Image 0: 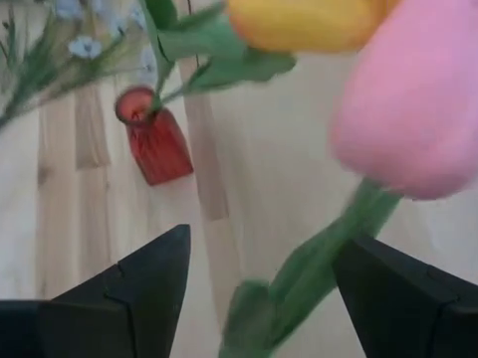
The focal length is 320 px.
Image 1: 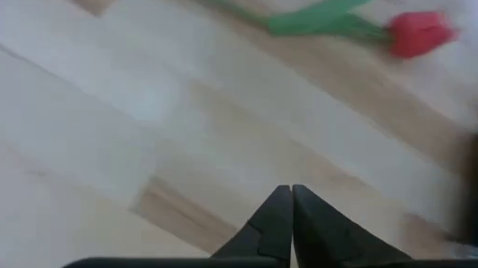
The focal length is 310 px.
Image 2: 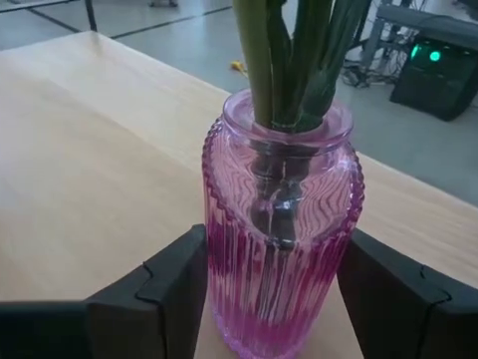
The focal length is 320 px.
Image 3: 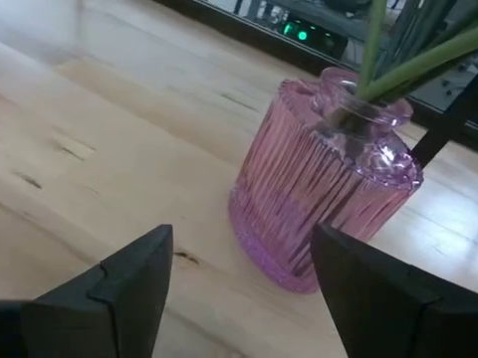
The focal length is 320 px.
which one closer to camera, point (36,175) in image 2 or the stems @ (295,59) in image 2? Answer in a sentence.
Looking at point (36,175) in image 2 and the stems @ (295,59) in image 2, what sits nearer the lens is the stems @ (295,59) in image 2.
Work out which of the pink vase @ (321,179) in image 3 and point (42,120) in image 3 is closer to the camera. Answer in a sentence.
Between the pink vase @ (321,179) in image 3 and point (42,120) in image 3, the one that comes first in depth is the pink vase @ (321,179) in image 3.
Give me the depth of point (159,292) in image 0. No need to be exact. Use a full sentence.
The distance from the camera to point (159,292) in image 0 comes out to 74 millimetres.
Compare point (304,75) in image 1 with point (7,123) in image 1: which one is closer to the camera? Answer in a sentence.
From the camera's viewpoint, the closer of point (304,75) in image 1 and point (7,123) in image 1 is point (7,123) in image 1.
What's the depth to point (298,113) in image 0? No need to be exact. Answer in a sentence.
The estimated depth of point (298,113) in image 0 from the camera is 208 millimetres.
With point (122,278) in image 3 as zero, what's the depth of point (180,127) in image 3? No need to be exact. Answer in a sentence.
The offset in depth of point (180,127) in image 3 relative to point (122,278) in image 3 is 141 millimetres.
